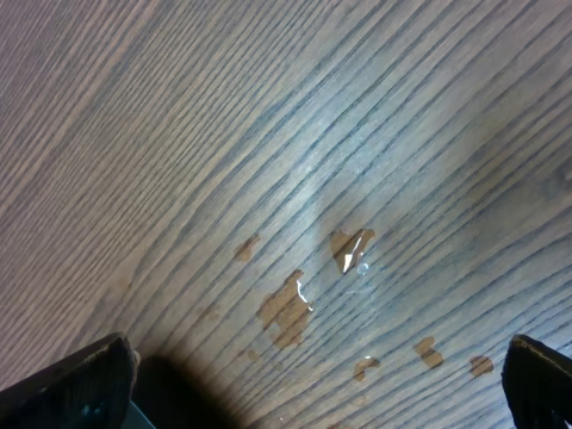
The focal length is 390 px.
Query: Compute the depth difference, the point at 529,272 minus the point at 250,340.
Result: Approximately -2.1 inches.
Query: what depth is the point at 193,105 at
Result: Approximately 8.5 inches.
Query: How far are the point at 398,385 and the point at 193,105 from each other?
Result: Approximately 7.4 inches.
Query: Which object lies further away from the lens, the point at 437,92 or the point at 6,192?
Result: The point at 6,192.
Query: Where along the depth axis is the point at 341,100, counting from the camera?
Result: Approximately 7.5 inches.
